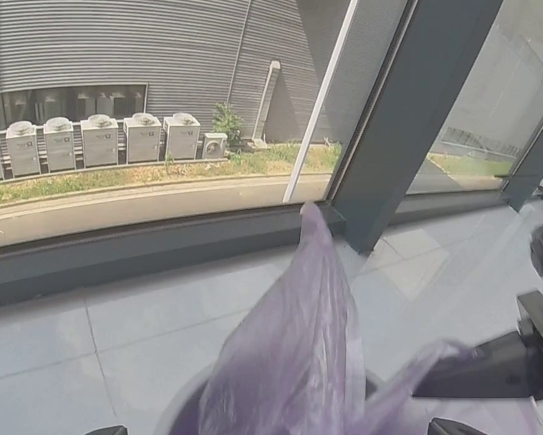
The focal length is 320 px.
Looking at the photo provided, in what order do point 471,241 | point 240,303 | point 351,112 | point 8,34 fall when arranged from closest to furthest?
point 8,34 → point 240,303 → point 351,112 → point 471,241

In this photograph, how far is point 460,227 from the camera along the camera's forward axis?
1169 mm

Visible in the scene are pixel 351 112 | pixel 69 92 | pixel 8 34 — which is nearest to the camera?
pixel 8 34

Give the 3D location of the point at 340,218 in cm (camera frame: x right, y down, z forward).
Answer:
(18.2, 0.0, 84.3)

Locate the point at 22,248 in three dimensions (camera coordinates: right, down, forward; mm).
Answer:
(-442, 41, 483)

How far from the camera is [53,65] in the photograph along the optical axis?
393mm

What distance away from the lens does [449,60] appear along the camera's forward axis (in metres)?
0.56

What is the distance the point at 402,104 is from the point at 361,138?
133mm

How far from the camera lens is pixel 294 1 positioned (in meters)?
0.51

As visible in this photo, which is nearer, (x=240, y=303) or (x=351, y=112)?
(x=240, y=303)

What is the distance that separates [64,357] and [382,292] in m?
0.67

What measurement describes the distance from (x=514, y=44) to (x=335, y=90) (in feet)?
2.67

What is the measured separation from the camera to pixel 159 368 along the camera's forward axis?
44.2cm

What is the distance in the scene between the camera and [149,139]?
545mm

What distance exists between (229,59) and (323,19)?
0.643ft

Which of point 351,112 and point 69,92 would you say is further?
point 351,112

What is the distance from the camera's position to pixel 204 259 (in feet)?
2.11

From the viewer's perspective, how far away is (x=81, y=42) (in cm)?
39.6

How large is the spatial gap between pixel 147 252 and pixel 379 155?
0.55 meters

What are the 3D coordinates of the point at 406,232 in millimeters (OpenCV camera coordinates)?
(434, 40, 997)

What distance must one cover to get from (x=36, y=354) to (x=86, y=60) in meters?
0.44

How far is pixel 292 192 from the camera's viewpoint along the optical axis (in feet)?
2.63

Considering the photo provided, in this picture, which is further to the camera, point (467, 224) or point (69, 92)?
point (467, 224)
